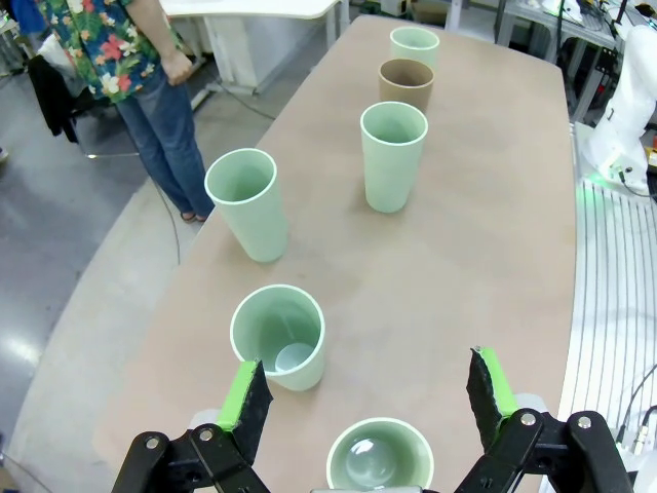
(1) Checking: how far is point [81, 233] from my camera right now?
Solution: 177.9 centimetres
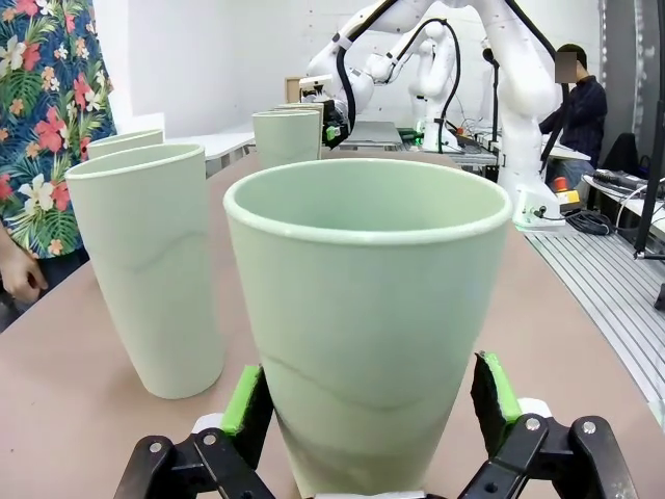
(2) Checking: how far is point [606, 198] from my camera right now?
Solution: 95.0 centimetres
